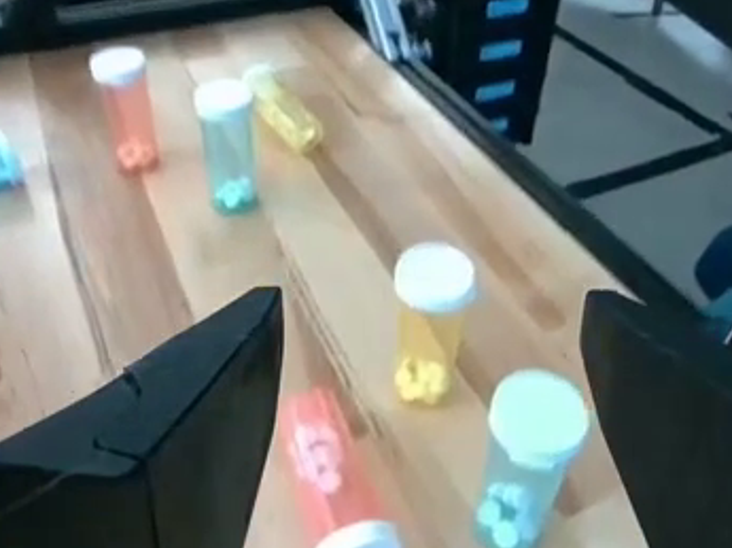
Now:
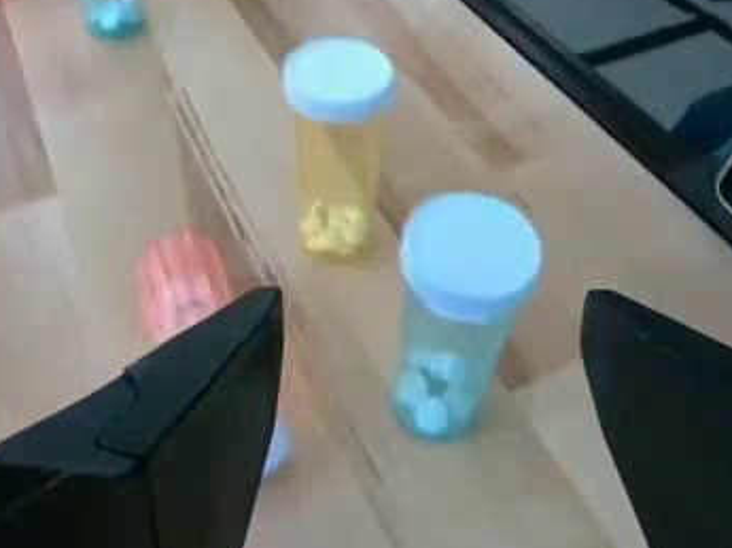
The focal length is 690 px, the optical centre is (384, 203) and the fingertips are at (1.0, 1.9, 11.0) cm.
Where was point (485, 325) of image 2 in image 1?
[548, 470]
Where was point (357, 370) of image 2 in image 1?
[447, 499]
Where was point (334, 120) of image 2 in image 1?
[431, 310]
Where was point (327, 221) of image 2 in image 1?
[416, 375]
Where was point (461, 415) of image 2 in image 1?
[528, 536]
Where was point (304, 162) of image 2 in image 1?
[403, 331]
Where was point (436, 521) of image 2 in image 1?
out of view
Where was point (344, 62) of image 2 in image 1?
[439, 266]
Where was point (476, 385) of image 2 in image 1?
[539, 512]
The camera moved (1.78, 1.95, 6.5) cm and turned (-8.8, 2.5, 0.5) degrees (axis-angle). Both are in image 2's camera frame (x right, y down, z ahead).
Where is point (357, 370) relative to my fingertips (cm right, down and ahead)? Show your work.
In image 1: (447, 499)
Lens distortion: small
Without the rotation = (447, 499) rotated by (8.8, -2.5, -0.5) degrees = (416, 379)
Parallax in x = 416 - 357 = 59 px
Pixels from centre = 416 - 384 = 32 px
Depth = (focal length * move right - pixels from centre * move ahead) / parallax = (690 * 1.78 - 32 * 6.5) / 59 = (1228.2 - 208) / 59 = 1020.2 / 59 = 17.3 cm
Right of the camera = (x - centre x) * depth / focal length = (357 - 384) * 17.3 / 690 = -0.7 cm
Down from the camera = (y - centre y) * depth / focal length = (370 - 203) * 17.3 / 690 = 4.2 cm
From the fingertips = (right, down, depth) - fingertips = (-0.7, 4.2, 17.3) - (1.0, 1.9, 11.0) = (-1.7, 2.3, 6.3) cm
Is that point where the fingertips would close? no
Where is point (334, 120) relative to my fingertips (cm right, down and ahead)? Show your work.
In image 1: (431, 310)
Lens distortion: small
Without the rotation = (431, 310) rotated by (8.8, -2.5, -0.5) degrees = (401, 203)
Parallax in y = 203 - 120 = 83 px
Pixels from centre = 203 - 203 = 0 px
Depth = (focal length * move down - pixels from centre * move ahead) / parallax = (690 * 1.95 - 0 * 6.5) / 83 = (1345.5 - 0) / 83 = 1345.5 / 83 = 16.2 cm
Right of the camera = (x - centre x) * depth / focal length = (334 - 384) * 16.2 / 690 = -1.2 cm
Down from the camera = (y - centre y) * depth / focal length = (120 - 203) * 16.2 / 690 = -1.9 cm
From the fingertips = (right, down, depth) - fingertips = (-1.2, -1.9, 16.2) - (1.0, 1.9, 11.0) = (-2.2, -3.8, 5.2) cm
Is that point where the fingertips would close? no
